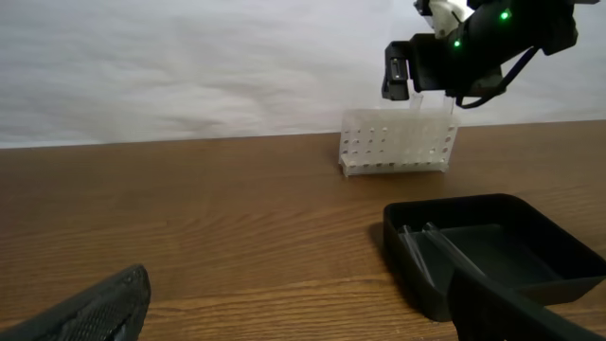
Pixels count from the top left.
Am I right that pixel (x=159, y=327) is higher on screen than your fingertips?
no

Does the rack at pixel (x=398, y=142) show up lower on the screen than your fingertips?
no

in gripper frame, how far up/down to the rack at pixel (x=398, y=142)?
0.097 m down

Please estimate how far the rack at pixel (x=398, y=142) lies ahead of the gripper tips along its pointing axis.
0.382 m

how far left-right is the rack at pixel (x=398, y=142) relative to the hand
0.146 m right

